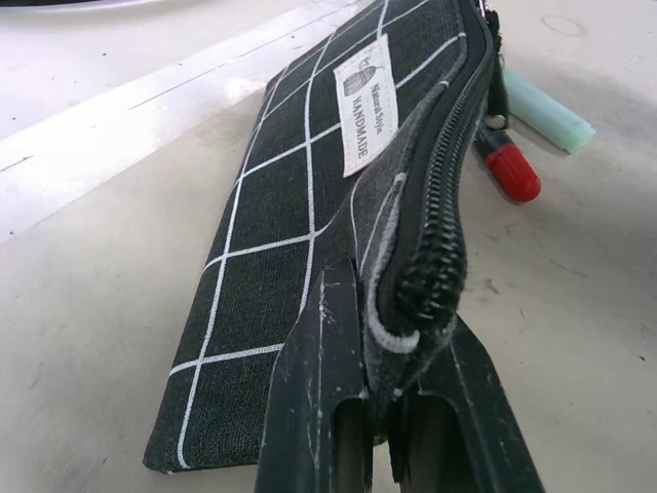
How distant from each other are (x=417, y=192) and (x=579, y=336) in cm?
12.9

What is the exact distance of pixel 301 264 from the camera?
12.7cm

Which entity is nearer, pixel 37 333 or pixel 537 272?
pixel 37 333

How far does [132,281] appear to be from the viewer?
0.498ft

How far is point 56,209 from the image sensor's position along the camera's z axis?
17.0 cm

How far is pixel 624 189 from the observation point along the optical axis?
0.215 meters

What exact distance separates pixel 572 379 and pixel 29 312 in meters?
0.194

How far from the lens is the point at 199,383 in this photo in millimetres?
120

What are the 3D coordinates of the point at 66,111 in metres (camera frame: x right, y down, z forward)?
(-0.140, -0.073, 0.213)

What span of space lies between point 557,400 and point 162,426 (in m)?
0.130

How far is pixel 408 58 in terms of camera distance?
0.441ft

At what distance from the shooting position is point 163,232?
169 millimetres

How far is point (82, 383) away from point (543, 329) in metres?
0.165

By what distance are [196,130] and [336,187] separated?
4.65 inches

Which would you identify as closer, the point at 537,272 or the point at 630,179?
the point at 537,272

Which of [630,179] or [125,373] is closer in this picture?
[125,373]

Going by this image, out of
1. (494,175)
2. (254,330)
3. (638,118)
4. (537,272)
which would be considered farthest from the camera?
(638,118)

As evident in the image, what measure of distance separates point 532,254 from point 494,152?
0.202 ft

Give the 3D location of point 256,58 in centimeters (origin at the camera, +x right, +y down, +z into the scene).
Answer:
(-5.0, -12.9, 27.5)

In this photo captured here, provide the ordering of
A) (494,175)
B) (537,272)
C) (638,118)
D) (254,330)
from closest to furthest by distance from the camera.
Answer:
(254,330) → (537,272) → (494,175) → (638,118)

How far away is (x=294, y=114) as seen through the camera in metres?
0.179

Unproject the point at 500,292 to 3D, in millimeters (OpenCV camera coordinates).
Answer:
(71, 18, 167)

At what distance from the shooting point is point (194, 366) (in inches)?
4.92
